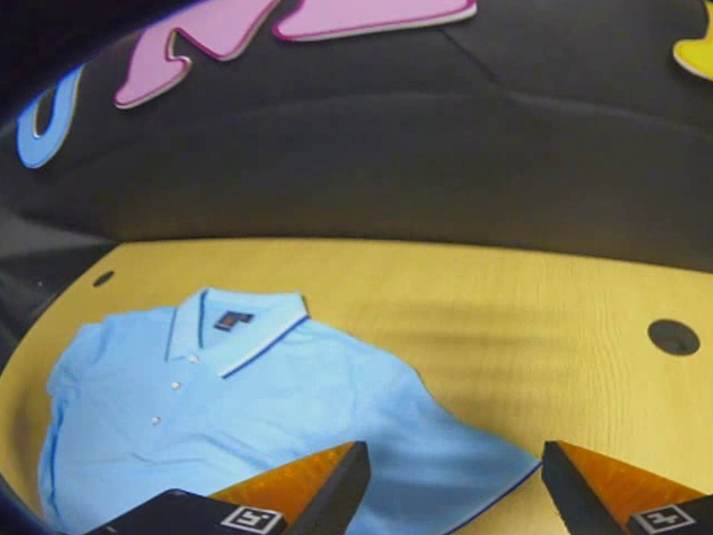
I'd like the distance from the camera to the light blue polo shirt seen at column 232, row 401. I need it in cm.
29.3 cm.
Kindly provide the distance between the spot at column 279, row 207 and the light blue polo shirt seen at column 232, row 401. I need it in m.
0.300 m.
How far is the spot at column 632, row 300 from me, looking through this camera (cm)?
31.8 cm.
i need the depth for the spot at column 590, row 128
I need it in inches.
10.3 in.
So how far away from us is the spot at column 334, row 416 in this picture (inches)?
10.2 in.
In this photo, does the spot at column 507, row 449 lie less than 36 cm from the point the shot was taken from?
Yep.
